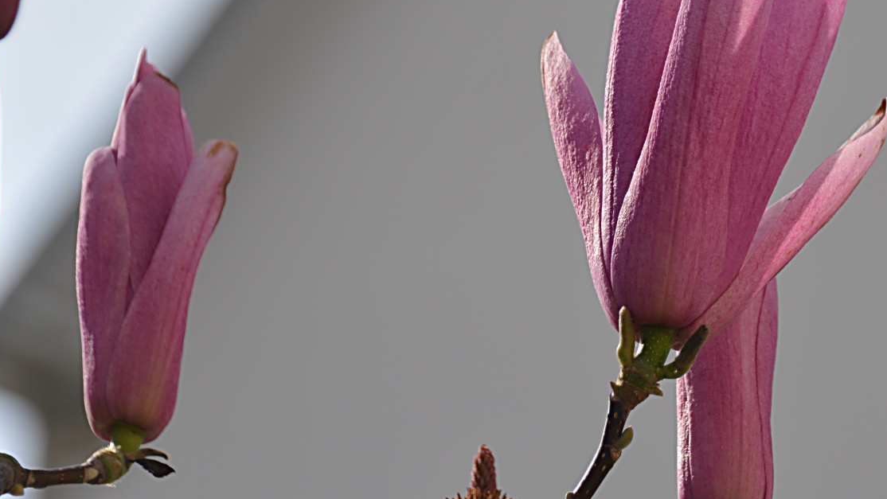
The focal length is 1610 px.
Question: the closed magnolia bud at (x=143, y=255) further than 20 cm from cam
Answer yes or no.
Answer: yes

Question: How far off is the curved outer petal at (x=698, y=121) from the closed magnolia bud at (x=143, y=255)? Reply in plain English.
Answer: Roughly 14.6 cm.

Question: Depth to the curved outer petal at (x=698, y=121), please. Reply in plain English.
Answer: About 32.7 cm.

